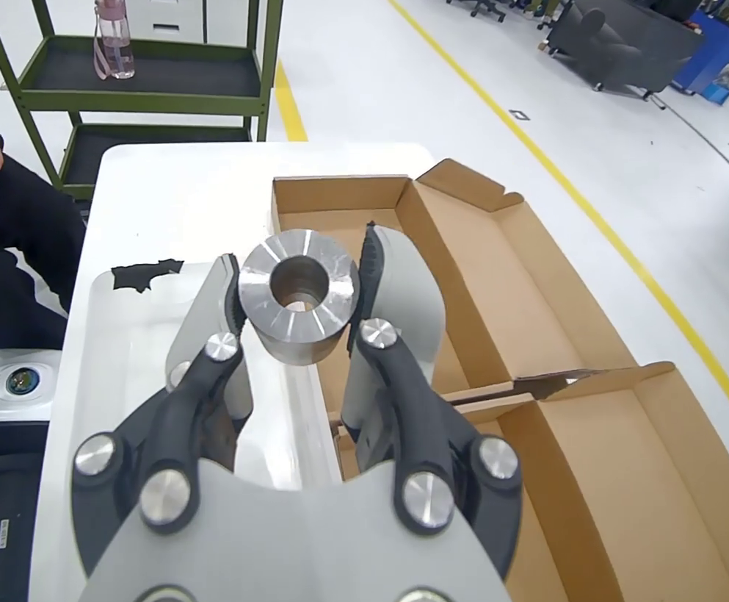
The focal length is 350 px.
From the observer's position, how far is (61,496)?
284 mm

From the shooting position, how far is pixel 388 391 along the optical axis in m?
0.08

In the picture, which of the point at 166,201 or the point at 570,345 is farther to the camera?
the point at 570,345

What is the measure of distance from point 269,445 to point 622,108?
3.25 meters

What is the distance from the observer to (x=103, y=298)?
1.017 feet

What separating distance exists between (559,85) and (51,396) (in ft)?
10.45

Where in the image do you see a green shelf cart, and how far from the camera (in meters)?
(148,104), 0.771 meters

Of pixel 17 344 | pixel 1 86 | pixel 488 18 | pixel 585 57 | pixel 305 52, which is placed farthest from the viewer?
pixel 488 18

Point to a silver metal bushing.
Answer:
(298, 298)

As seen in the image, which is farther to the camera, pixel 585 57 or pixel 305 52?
pixel 585 57

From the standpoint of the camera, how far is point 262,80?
0.83 meters

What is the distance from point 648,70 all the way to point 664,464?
3.21 meters

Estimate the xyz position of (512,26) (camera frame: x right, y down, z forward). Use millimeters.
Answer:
(1352, -2439, 2949)

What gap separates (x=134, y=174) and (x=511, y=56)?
3.02 meters

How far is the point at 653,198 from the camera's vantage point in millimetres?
1899

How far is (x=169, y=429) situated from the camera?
0.07 meters

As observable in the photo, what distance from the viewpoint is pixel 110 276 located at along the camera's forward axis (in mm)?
302

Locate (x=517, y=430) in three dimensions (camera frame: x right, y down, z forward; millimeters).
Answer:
(161, 136, 412)

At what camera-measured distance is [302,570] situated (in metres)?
0.05
